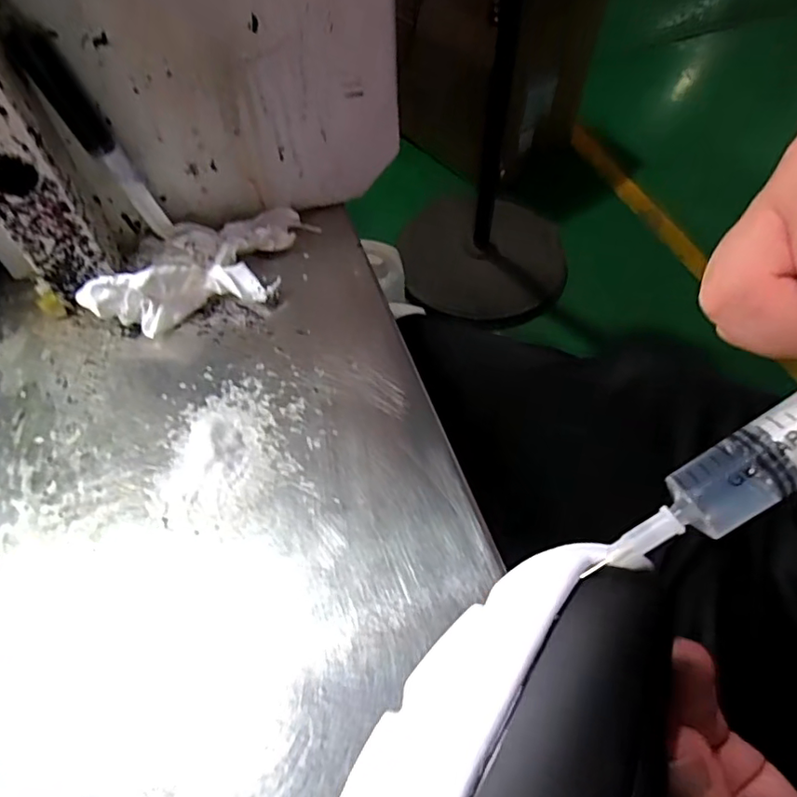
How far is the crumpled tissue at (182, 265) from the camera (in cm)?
35.8
